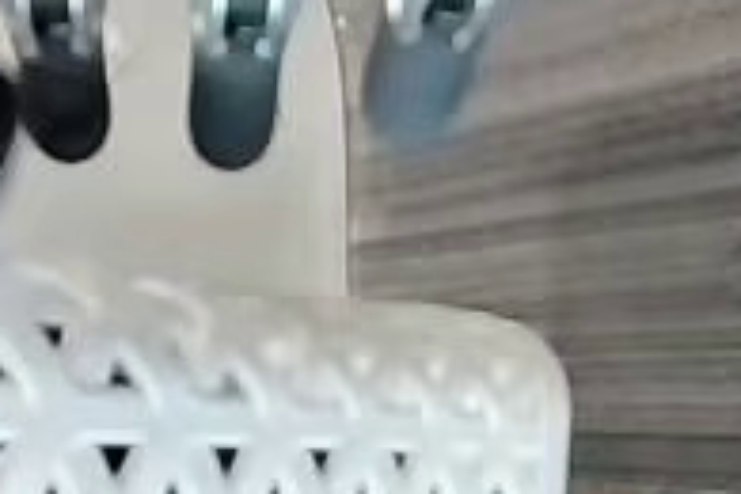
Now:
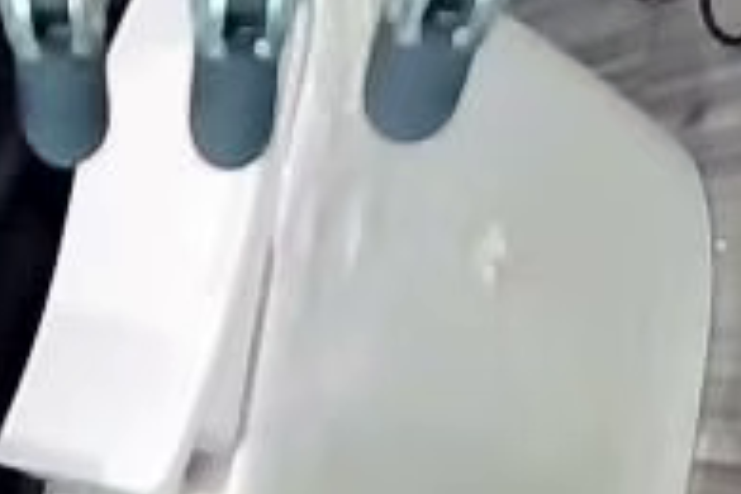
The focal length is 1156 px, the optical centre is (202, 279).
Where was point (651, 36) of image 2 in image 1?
out of view
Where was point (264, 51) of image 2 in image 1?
on the gripper
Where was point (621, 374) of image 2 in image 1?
[261, 166]
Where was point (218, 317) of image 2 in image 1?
out of view
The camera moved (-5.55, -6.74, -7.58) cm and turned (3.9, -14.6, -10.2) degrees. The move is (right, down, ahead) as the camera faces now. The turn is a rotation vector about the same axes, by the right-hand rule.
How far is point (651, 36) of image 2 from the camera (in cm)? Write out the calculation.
In image 1: out of view, so can't triangulate
Depth by eye ≈ 103.2 cm
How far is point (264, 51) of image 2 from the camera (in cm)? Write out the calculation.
In image 1: it moves with the camera, so can't triangulate
Depth by eye ≈ 15.3 cm
